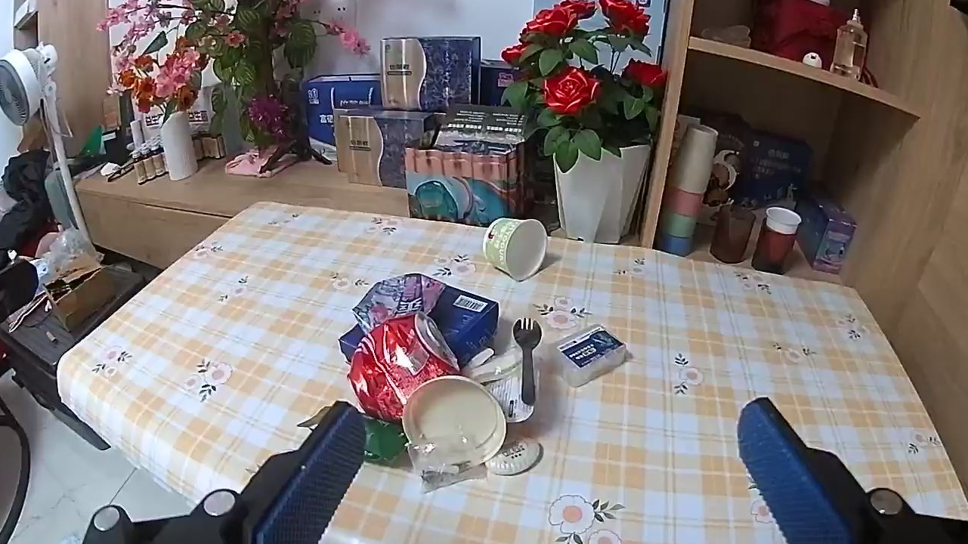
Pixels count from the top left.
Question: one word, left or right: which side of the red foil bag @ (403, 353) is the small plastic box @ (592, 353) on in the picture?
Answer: right

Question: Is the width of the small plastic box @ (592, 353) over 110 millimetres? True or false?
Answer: false

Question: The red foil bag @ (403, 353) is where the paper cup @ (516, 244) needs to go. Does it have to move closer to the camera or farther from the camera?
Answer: closer

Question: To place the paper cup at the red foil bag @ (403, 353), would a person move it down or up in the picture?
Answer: down

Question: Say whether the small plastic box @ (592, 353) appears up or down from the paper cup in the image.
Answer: down

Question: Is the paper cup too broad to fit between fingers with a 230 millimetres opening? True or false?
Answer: false

